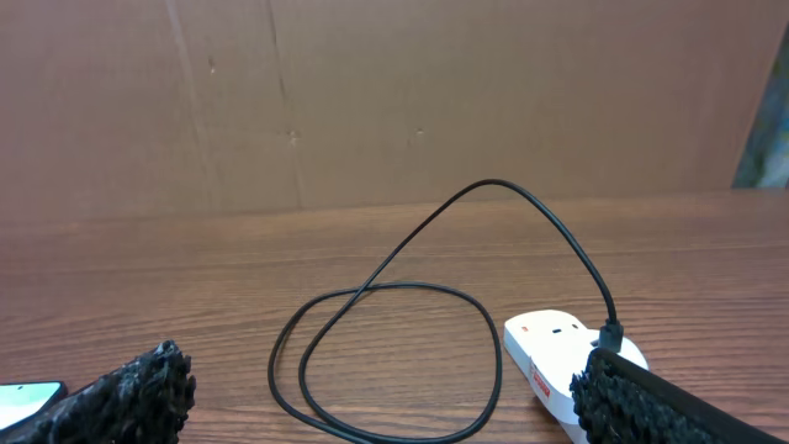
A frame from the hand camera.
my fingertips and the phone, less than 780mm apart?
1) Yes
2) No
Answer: 1) Yes
